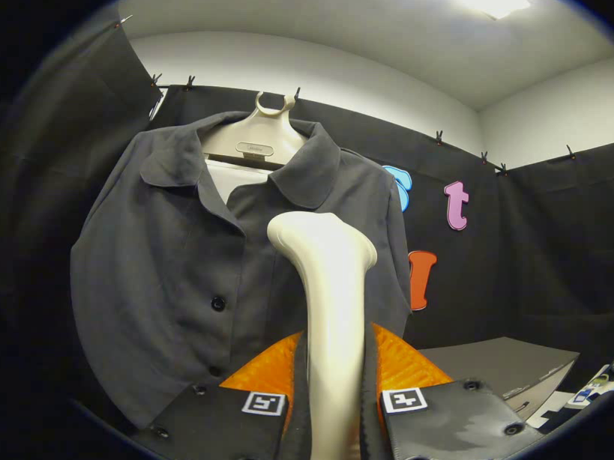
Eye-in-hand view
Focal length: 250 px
Which is closer to where the photo was taken from, the dark grey buttoned shirt at column 181, row 279 or the garment steamer at column 330, row 286? Return JSON.

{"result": "garment steamer"}

Tell me the distance between the dark grey buttoned shirt at column 181, row 279 and the garment steamer at column 330, row 286. (in m) A rough figure will do. Return JSON.

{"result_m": 0.18}

Length of the straight line joining the point at column 298, row 80 and the point at column 389, row 83, in m? A rough figure will do. Return JSON.

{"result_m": 0.88}

Judging by depth only, is the point at column 538, row 269 nearer to the viewer than the point at column 272, row 374? Return JSON.

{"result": false}

Give me the depth of the point at column 488, row 135. (in m) A rough figure will do. Return JSON.

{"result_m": 1.84}

Work out whether the point at column 475, row 218 or the point at column 298, row 80 is the more distant one. Return JSON.

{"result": "point at column 298, row 80"}

Tell me the distance between the camera and the point at column 191, row 240. (in m) A rough figure will do. Return JSON.

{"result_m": 0.25}

does the camera sit more than 3m from the point at column 389, row 83
Return JSON.

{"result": false}

